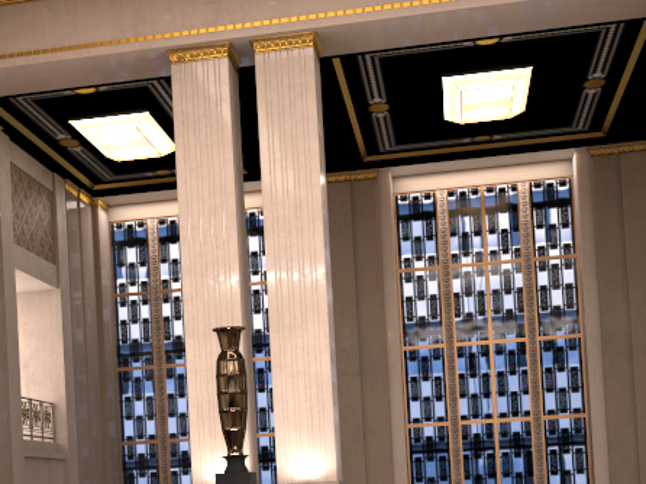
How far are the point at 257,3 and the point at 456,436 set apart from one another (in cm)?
919

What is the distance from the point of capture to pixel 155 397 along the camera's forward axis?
22.5 metres

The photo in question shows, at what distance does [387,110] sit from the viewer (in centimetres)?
1953

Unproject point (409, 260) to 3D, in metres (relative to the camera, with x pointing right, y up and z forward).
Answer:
(1.47, -0.34, 22.51)

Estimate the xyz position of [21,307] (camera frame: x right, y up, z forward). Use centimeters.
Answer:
(-487, -102, 2042)

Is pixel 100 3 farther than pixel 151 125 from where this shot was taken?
No

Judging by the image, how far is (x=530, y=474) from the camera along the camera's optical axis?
21607mm

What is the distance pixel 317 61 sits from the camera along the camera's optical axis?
1611 centimetres

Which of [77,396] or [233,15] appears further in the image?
[77,396]

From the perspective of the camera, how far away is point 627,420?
2102cm

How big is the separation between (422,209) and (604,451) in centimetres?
514

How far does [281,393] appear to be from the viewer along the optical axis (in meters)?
14.9

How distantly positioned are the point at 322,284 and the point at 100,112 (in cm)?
514

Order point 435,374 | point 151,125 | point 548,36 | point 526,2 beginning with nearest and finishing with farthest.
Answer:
point 526,2 → point 548,36 → point 151,125 → point 435,374

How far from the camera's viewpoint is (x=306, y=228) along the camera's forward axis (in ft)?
50.1

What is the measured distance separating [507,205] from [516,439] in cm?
398

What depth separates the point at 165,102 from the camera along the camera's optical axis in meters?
18.3

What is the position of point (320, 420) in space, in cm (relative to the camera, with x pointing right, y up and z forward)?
(-1, -206, 1481)

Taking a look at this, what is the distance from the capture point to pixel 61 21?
1589 cm

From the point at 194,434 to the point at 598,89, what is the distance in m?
8.21

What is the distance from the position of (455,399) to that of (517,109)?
516cm

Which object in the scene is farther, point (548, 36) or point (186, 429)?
point (186, 429)

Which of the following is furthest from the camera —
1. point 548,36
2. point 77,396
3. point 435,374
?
point 435,374
